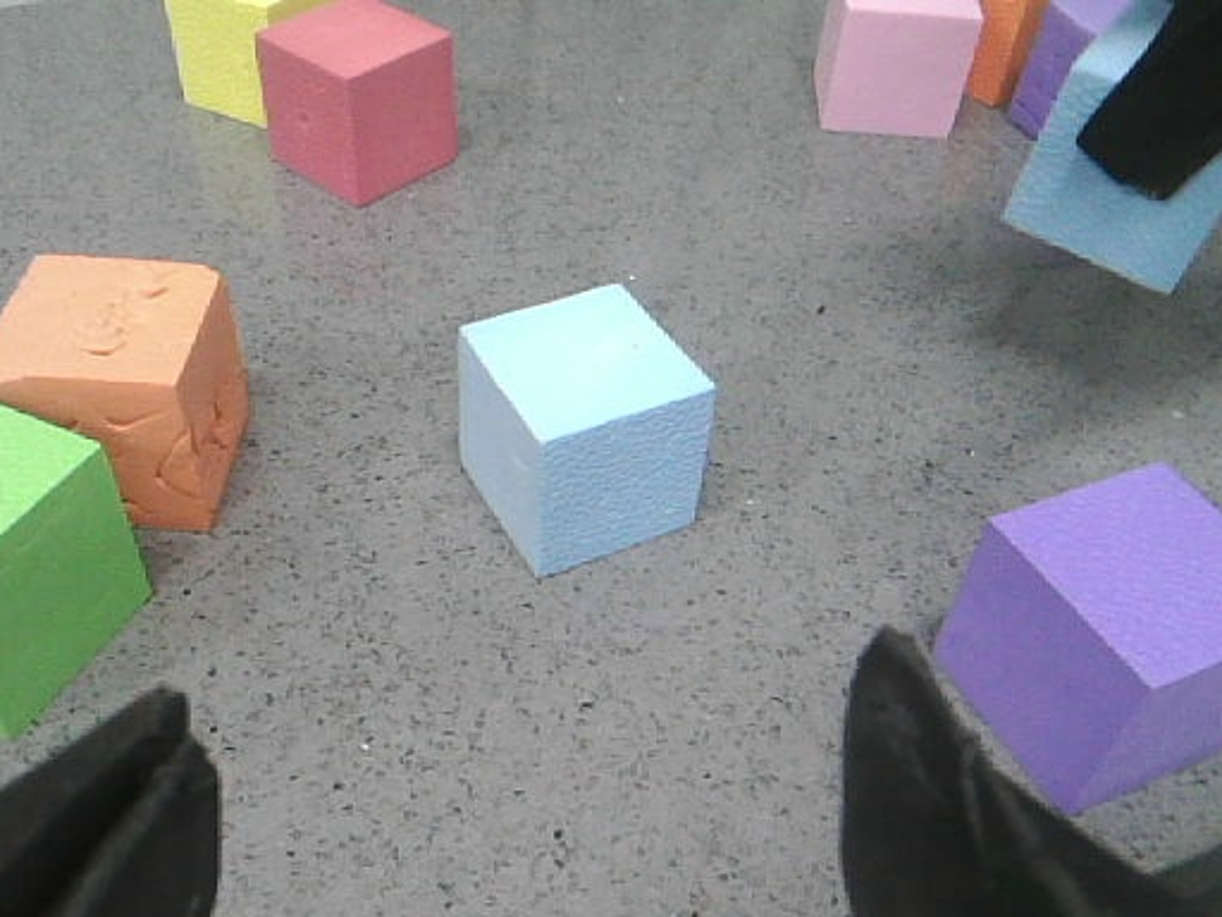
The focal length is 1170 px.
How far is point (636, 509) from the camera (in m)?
0.37
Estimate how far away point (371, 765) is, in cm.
32.0
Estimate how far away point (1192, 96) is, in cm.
34.0
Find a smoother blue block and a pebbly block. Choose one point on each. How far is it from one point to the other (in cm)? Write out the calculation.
Smoother blue block: pixel (583, 407), depth ≈ 33.8 cm
Pebbly block: pixel (115, 347), depth ≈ 34.2 cm
Offset across the image ≈ 13.7 cm
Depth offset = 34.2 - 33.8 = 0.4 cm
Straight-line distance = √(offset across the image² + depth offset²) = √(13.7² + 0.4²) = 13.7 cm
